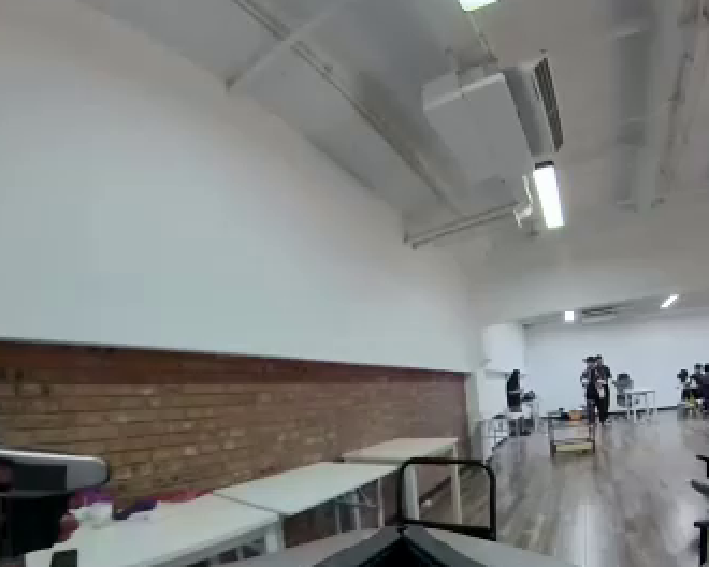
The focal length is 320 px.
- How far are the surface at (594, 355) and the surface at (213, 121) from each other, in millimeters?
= 6267
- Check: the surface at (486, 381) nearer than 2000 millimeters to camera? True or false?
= False
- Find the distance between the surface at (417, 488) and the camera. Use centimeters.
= 271.0
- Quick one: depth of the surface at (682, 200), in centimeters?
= 309.0
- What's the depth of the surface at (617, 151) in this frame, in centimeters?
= 282.8
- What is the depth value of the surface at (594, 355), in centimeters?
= 483.2
